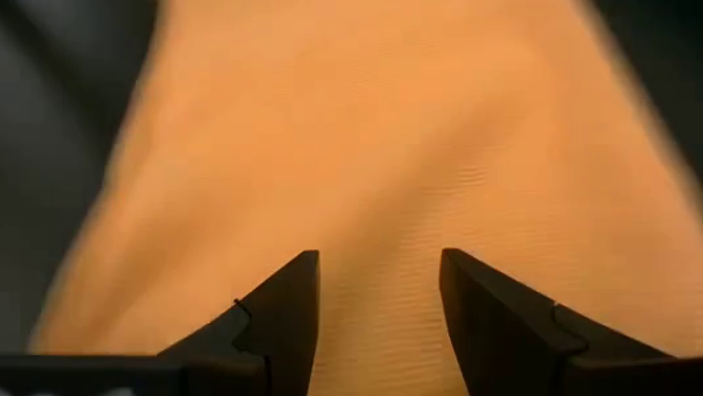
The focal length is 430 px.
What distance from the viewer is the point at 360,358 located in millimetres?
114

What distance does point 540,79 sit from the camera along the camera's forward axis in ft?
0.503

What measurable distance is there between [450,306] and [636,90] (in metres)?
0.110

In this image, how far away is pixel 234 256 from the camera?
0.139 m

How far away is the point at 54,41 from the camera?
254 mm

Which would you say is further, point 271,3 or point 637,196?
point 271,3

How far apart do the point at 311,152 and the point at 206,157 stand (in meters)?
0.042

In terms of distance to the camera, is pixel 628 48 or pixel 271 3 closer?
pixel 628 48

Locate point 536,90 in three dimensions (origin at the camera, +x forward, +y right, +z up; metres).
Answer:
(0.151, 0.065, 0.038)

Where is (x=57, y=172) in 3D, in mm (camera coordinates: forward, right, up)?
(191, -135, 12)

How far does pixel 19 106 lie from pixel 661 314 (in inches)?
11.55

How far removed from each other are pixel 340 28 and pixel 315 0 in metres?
0.028

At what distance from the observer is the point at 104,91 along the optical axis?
0.712 ft

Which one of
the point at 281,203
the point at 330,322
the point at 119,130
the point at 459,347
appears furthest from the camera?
the point at 119,130

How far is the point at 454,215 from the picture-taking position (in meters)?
0.131

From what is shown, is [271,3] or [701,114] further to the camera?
[271,3]

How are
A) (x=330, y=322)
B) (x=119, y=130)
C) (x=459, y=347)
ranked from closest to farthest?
(x=459, y=347) < (x=330, y=322) < (x=119, y=130)

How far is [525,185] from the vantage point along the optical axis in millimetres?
132

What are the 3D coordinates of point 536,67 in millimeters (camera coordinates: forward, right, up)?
(157, 67, 47)

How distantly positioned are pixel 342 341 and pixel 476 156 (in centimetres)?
7.2

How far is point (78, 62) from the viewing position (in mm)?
236

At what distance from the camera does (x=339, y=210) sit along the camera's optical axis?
0.453ft

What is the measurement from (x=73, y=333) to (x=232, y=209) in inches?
2.58
